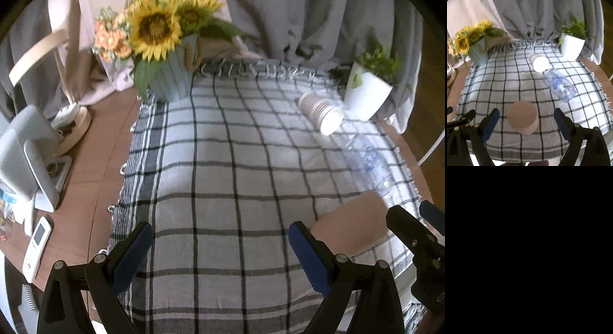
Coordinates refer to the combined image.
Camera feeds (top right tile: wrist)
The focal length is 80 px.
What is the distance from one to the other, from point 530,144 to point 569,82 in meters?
0.225

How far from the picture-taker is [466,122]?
0.086 meters

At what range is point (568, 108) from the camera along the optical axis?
0.774 ft

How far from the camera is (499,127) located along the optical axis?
0.662 feet

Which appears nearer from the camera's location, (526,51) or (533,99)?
(533,99)

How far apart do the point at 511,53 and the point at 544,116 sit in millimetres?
413

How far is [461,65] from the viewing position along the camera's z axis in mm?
466

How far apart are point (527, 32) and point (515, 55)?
18.0 cm

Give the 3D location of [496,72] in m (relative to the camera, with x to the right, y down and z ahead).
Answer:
(-0.165, -0.051, 0.357)

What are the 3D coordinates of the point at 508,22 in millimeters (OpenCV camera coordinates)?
(-134, -405, 388)

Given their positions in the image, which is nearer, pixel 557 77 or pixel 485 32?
pixel 557 77

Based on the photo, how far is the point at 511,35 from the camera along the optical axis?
18.99 inches

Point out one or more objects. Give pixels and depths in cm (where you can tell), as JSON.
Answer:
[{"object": "clear plastic bottle", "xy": [560, 85]}, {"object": "pink cup", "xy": [523, 116], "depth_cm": 13.0}, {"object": "sunflower vase", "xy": [478, 53], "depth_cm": 34.0}, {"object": "white plant pot", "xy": [572, 50], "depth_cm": 35.0}, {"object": "checked cloth", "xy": [512, 79], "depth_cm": 32.5}, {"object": "ribbed paper cup", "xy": [538, 62], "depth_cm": 31.3}]

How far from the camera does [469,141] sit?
152 millimetres

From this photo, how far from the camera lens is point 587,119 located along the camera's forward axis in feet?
0.656

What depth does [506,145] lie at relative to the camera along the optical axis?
0.165m

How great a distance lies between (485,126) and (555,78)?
8.82 inches

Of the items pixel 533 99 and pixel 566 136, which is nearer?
pixel 566 136
